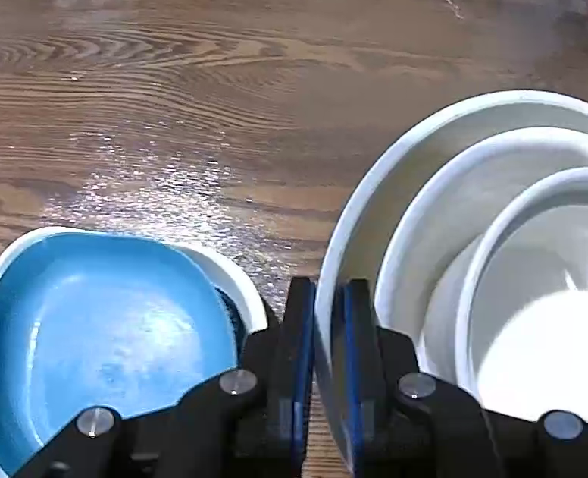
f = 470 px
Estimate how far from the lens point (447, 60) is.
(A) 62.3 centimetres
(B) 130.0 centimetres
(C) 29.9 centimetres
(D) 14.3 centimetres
C

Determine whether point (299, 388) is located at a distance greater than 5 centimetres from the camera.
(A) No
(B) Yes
B

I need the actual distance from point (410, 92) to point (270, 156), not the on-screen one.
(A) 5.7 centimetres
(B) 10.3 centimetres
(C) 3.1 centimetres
B

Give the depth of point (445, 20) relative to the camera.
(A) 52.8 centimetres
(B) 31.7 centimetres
B

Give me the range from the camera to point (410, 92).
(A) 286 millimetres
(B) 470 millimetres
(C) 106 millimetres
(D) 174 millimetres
A

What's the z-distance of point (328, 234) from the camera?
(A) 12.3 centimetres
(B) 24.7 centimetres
B

